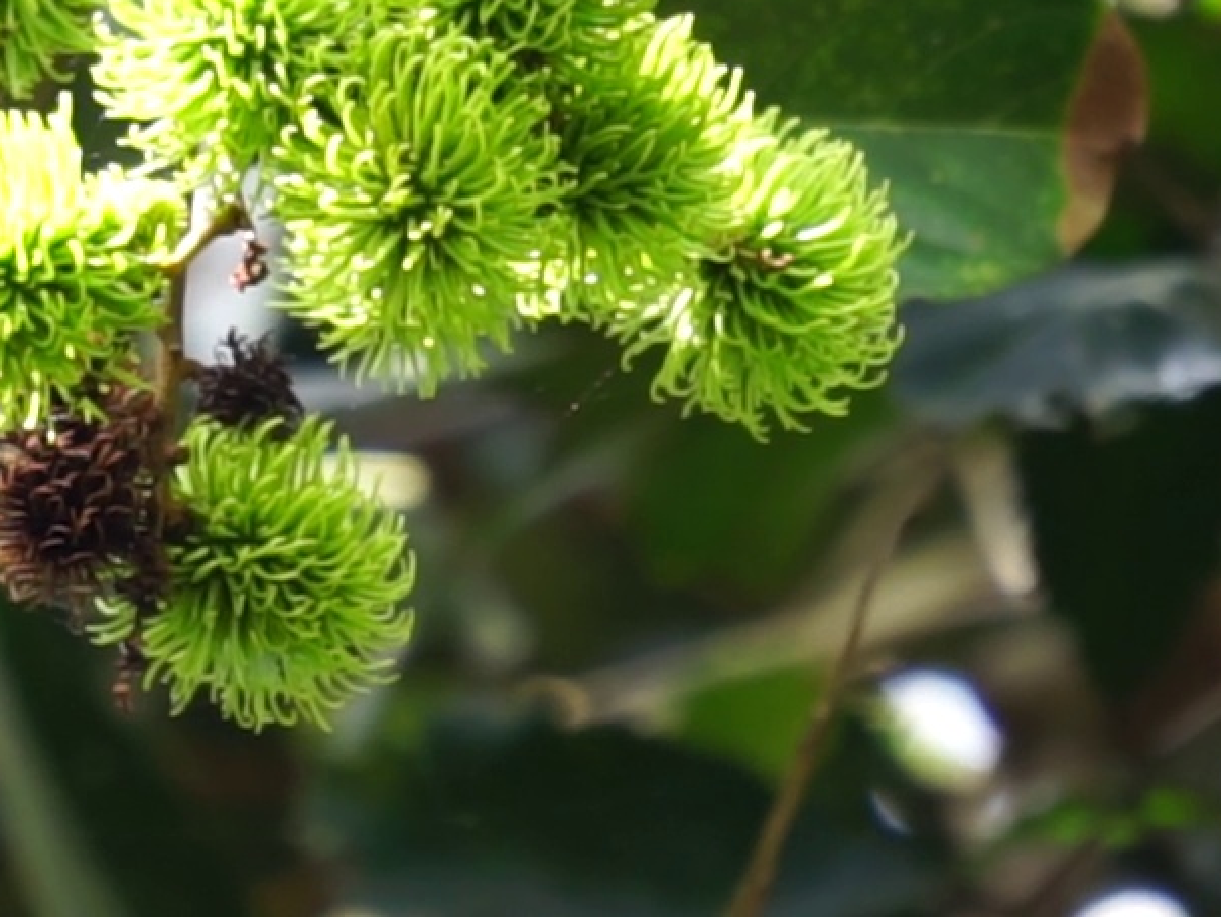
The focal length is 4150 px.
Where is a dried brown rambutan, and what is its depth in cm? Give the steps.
Pixel: (67, 506)
Endpoints: (1, 587), (150, 396)
Apparent size = sqrt((150 - 1)**2 + (587 - 396)**2) = 242 px
True size ~ 2.3 cm
Depth = focal length * true size / apparent size = 4150 * 2.3 / 242 = 39.4 cm
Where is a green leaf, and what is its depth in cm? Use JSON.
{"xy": [927, 69], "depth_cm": 50.8}
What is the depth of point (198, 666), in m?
0.404
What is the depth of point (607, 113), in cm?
40.3
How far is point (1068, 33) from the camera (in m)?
0.507
